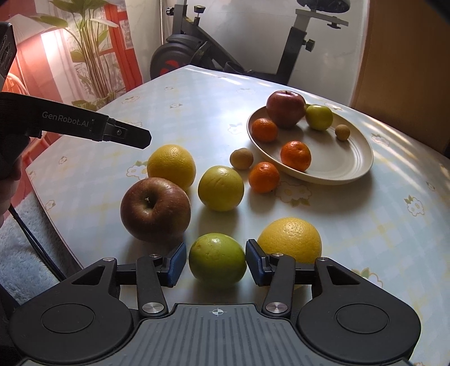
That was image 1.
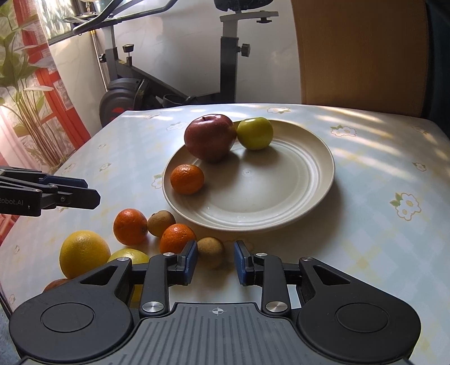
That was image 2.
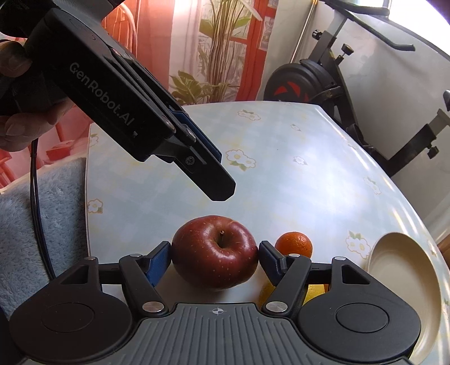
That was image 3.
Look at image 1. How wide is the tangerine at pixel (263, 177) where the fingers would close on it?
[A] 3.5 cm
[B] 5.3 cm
A
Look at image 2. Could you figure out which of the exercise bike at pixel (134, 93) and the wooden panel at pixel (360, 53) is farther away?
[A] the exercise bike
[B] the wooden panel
A
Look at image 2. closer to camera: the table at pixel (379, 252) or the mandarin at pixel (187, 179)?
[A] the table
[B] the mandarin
A
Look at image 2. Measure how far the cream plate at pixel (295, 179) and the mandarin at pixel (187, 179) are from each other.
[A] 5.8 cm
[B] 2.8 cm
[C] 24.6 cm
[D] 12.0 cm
D
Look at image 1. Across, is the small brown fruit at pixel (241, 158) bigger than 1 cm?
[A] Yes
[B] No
A
